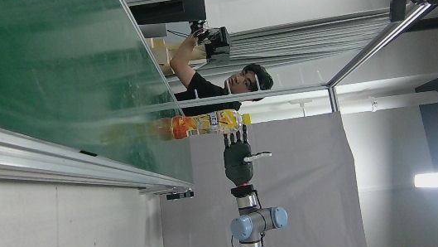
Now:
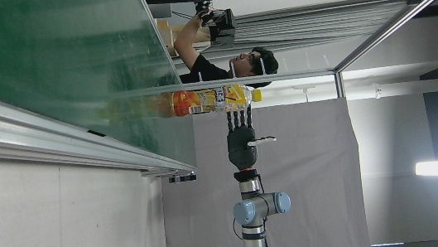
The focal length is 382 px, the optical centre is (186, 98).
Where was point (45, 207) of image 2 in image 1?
[43, 226]
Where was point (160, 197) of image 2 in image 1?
[158, 214]
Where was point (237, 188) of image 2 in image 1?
[234, 204]
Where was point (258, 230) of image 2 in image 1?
[256, 246]
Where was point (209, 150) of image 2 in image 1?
[207, 166]
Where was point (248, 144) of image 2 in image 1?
[244, 160]
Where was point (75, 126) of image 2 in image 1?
[71, 148]
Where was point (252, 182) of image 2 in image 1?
[249, 198]
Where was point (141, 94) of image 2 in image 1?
[134, 114]
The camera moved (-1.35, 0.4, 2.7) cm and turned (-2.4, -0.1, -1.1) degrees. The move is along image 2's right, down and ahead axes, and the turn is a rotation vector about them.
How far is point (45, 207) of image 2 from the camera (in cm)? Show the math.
In image 1: (43, 226)
Lens distortion: small
With the camera's turn undone = (43, 226) rotated by (2.4, 0.1, 1.1) degrees = (43, 206)
Disparity in x = 43 - 45 = -2 px, too small to triangulate
Depth by eye ≈ 65.3 cm
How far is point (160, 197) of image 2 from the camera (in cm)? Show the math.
In image 1: (158, 214)
Lens distortion: small
With the camera's turn undone = (158, 214) rotated by (2.4, 0.1, 1.1) degrees = (157, 196)
Disparity in x = 157 - 160 = -3 px, too small to triangulate
Depth by eye ≈ 176.9 cm
